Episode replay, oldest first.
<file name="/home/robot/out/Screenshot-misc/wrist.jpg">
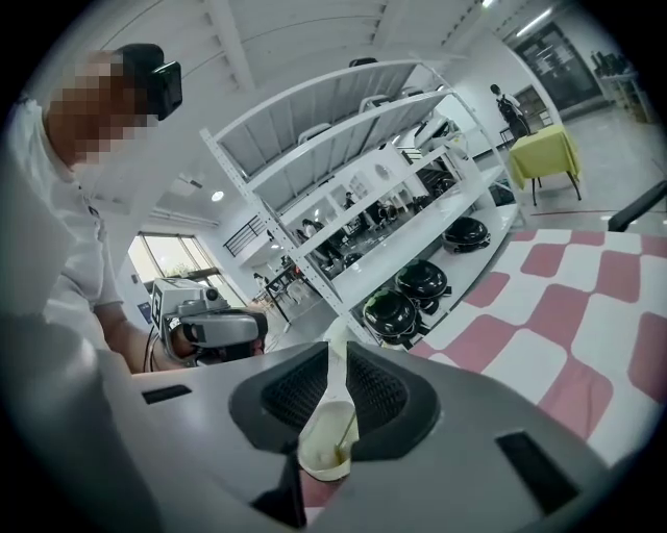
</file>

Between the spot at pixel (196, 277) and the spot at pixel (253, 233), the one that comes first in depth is the spot at pixel (196, 277).
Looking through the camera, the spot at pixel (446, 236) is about 126 cm away.
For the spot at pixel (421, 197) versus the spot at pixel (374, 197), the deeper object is the spot at pixel (421, 197).
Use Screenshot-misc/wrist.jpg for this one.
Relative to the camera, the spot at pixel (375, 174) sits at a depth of 432 cm.
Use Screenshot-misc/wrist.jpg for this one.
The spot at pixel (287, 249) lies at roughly 75 cm from the camera.
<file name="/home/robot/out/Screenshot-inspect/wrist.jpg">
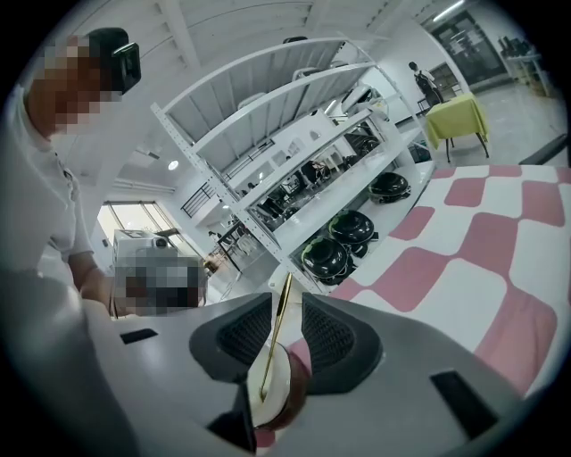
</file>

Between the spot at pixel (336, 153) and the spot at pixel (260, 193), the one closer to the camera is the spot at pixel (260, 193).
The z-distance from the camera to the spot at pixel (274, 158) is 660 cm.
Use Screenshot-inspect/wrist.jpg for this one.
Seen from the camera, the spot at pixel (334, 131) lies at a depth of 73 cm.
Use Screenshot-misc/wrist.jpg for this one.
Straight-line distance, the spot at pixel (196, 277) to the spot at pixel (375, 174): 646 cm.
